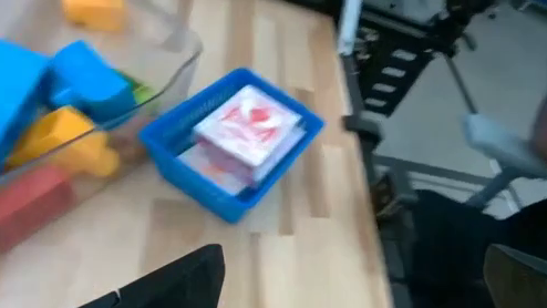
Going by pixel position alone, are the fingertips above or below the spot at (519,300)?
above
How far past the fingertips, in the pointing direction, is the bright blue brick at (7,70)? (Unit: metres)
0.196 metres
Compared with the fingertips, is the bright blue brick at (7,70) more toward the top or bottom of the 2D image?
top
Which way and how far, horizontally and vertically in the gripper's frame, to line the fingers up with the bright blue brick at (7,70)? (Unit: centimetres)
left: 25.8 centimetres / up: 5.7 centimetres
